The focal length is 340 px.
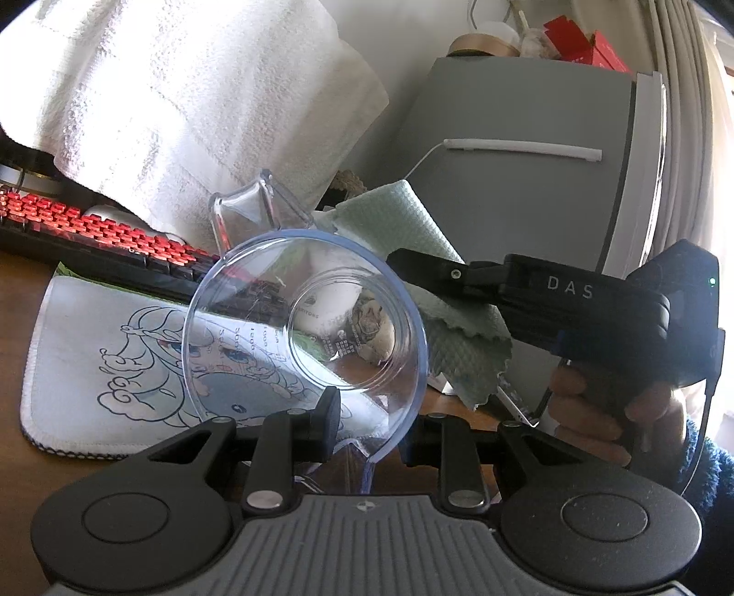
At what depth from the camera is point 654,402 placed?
0.120m

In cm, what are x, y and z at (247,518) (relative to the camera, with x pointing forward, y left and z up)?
(5.5, 2.3, -3.9)

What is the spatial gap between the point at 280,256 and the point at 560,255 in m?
0.442

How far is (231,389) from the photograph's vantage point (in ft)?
0.441

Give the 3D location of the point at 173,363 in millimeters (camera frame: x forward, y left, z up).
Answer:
(151, 98, -23)

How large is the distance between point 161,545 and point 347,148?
0.601m

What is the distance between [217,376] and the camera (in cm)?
13.4

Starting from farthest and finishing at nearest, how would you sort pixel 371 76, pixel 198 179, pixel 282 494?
pixel 371 76
pixel 198 179
pixel 282 494

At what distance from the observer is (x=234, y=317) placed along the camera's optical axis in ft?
0.449

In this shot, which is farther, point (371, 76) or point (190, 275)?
point (371, 76)

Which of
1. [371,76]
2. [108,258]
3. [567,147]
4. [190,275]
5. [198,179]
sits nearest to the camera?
[108,258]

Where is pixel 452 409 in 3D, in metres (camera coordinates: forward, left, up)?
(0.324, -0.084, -0.090)

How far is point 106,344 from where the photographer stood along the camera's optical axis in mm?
129

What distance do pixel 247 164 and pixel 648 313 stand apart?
46.1 cm

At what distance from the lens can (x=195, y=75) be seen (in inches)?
11.00

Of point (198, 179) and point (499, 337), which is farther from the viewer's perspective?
point (198, 179)

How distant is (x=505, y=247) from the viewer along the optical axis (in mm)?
484

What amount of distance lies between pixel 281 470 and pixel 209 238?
0.429 meters

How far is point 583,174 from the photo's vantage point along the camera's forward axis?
1.376 feet

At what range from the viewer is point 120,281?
0.215 meters

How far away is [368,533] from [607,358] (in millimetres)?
147

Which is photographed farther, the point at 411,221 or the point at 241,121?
the point at 241,121

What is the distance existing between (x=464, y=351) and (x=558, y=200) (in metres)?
0.418
